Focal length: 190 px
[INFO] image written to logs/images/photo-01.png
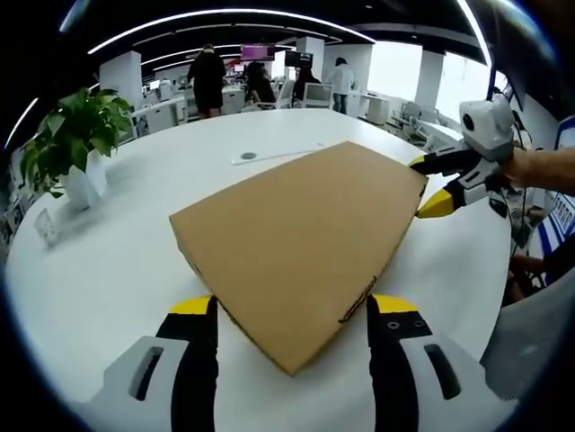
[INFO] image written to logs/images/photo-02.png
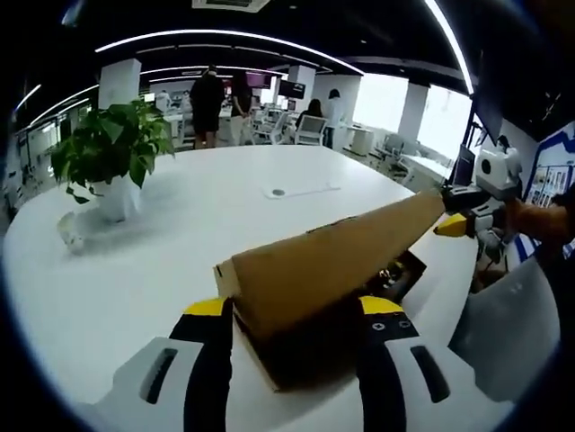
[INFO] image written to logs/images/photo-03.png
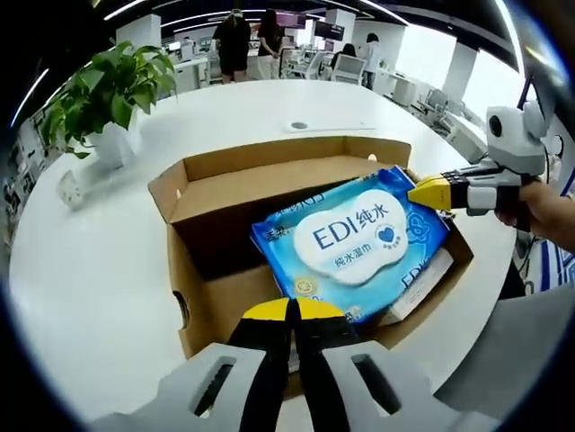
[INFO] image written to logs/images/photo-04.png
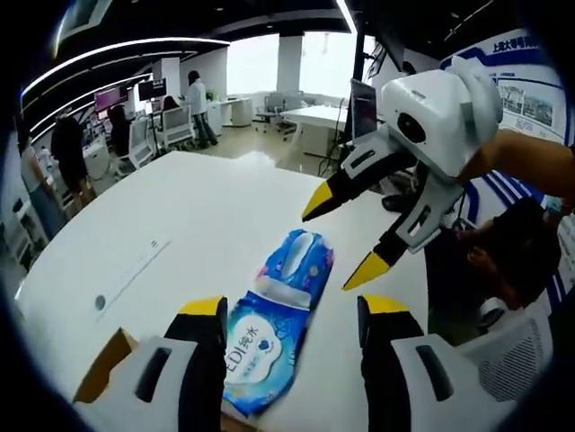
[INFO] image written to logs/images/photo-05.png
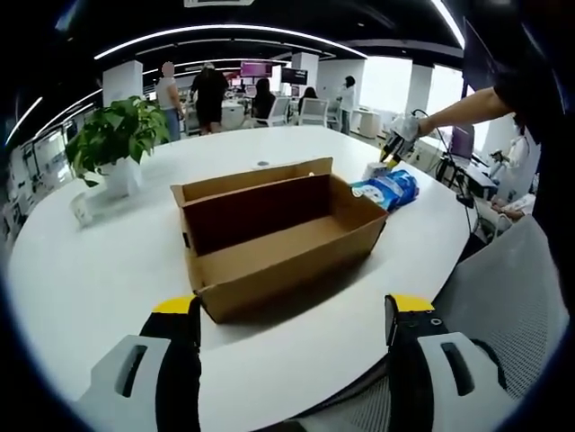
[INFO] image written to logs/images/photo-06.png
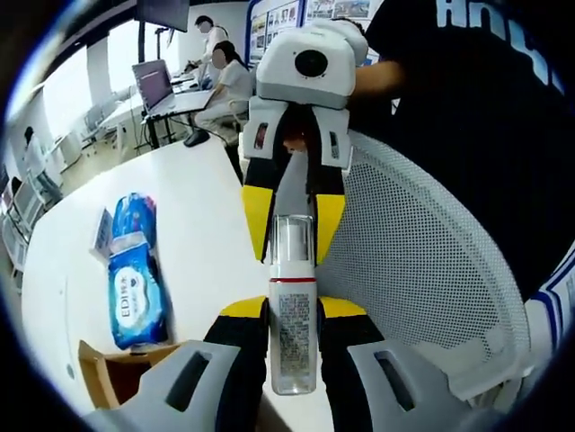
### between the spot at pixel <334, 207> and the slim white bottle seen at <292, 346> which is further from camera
It's the spot at pixel <334, 207>.

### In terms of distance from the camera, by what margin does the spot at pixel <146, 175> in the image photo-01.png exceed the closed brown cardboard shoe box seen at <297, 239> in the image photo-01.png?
24.6cm.

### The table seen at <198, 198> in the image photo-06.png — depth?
The depth is 39.5cm.

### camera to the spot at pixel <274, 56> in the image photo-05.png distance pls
The depth is 521.0cm.

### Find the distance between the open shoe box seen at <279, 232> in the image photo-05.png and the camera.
About 35.8cm.

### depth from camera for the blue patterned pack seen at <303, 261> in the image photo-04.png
29.0cm, roughly.

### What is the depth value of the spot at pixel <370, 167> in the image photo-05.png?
It's roughly 53.2cm from the lens.

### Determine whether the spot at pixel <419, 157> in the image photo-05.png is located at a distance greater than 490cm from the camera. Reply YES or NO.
NO

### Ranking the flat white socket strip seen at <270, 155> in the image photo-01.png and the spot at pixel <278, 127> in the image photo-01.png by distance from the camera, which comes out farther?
That's the spot at pixel <278, 127> in the image photo-01.png.

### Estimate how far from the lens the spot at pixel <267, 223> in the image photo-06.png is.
It's 11.7cm away.

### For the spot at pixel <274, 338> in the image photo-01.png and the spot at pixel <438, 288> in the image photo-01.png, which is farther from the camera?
That's the spot at pixel <438, 288> in the image photo-01.png.

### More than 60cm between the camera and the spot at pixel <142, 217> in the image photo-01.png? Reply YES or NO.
NO

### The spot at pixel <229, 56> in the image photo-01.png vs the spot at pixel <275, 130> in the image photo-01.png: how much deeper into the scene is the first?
It's 377.3cm farther away.

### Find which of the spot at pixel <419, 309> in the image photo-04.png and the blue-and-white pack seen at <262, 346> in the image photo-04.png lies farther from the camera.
The spot at pixel <419, 309> in the image photo-04.png is the more distant one.

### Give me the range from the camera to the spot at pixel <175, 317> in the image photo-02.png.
21.6cm or so.

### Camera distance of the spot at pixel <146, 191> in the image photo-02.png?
The spot at pixel <146, 191> in the image photo-02.png sits about 48.7cm away.

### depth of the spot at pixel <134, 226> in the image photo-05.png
The camera is 32.8cm from the spot at pixel <134, 226> in the image photo-05.png.

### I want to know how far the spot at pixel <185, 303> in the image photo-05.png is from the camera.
8.8cm.

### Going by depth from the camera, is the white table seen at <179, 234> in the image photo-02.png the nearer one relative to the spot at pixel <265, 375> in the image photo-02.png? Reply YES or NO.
NO

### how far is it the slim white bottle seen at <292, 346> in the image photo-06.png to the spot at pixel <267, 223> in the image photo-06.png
Looks like 7.8cm.

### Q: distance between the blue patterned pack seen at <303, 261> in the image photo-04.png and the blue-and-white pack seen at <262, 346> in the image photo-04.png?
Around 14.4cm, point to point.

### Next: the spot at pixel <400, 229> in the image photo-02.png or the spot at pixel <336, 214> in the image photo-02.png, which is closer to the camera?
Pretty sure it's the spot at pixel <400, 229> in the image photo-02.png.

